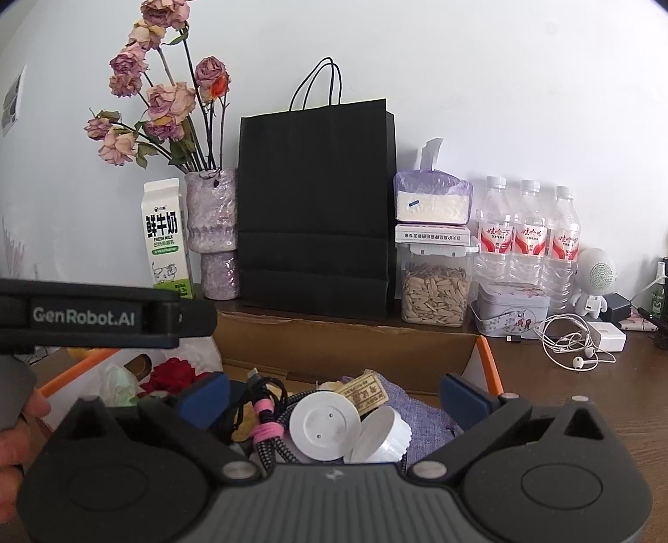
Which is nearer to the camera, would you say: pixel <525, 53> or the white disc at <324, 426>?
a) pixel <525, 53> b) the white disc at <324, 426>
b
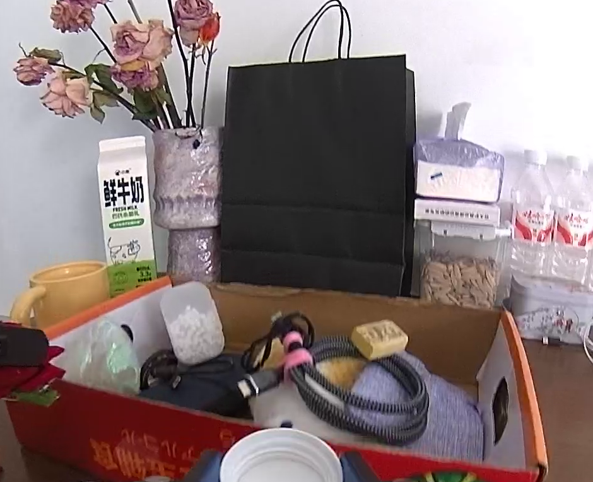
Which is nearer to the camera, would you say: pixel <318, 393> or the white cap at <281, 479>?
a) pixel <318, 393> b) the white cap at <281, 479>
b
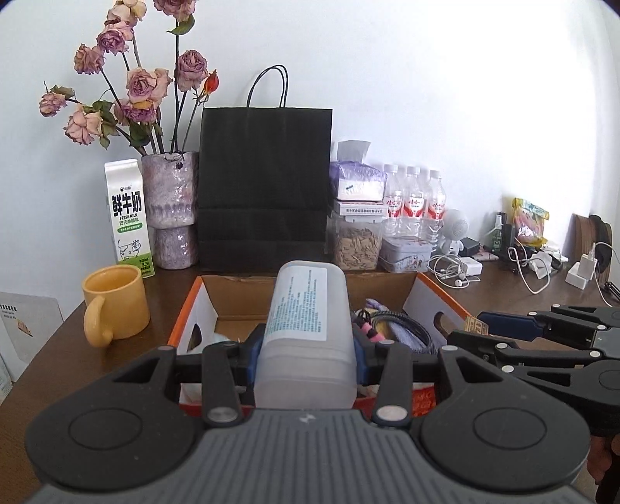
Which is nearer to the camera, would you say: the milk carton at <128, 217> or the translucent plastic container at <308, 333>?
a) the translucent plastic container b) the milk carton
a
